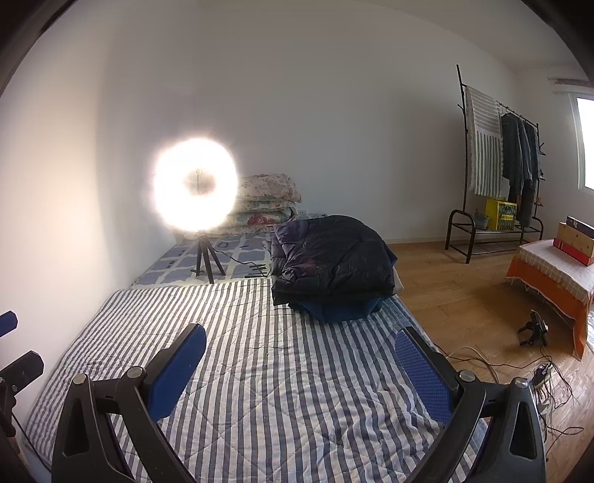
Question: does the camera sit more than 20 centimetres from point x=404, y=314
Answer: Yes

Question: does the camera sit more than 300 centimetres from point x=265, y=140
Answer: No

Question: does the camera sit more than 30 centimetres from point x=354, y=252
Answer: Yes

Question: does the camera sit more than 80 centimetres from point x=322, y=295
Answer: No

